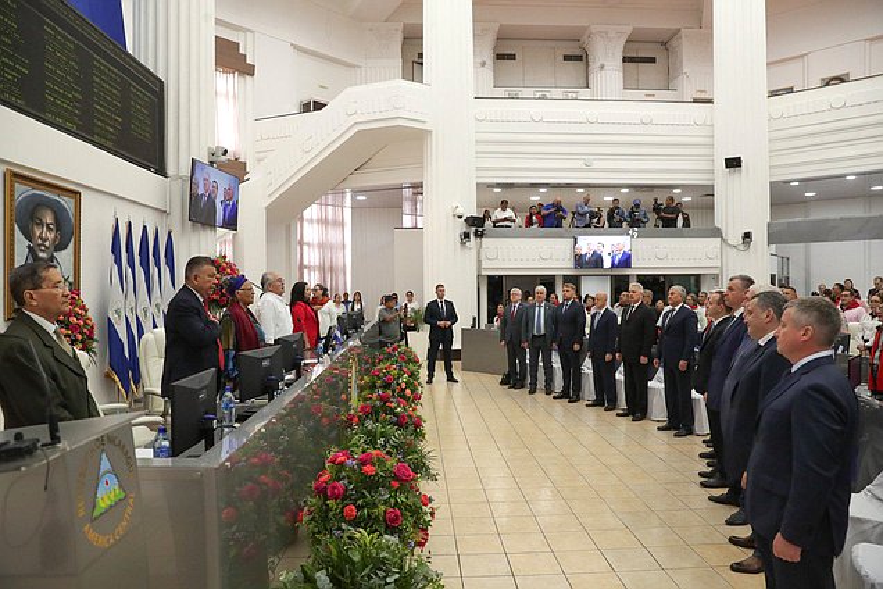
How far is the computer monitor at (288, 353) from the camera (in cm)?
460.0
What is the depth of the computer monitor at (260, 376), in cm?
367.2
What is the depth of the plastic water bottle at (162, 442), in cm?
231.6
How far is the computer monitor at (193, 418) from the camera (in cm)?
247.7
